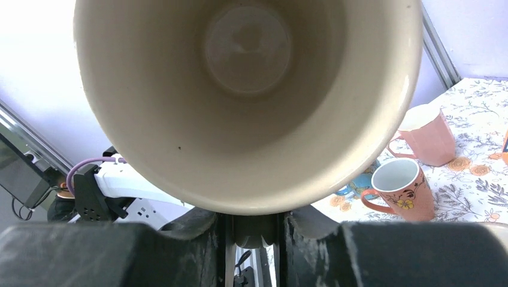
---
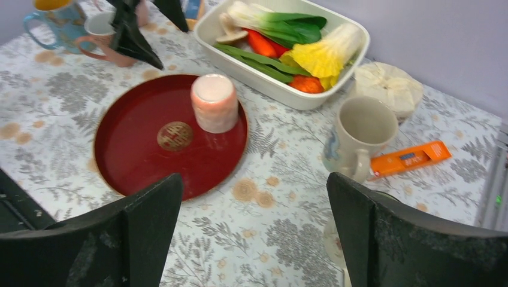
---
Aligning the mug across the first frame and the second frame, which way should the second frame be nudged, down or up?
Down
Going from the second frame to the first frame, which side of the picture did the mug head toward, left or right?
Right
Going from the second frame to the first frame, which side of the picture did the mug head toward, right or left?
Right
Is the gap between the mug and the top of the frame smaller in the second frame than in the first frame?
Yes
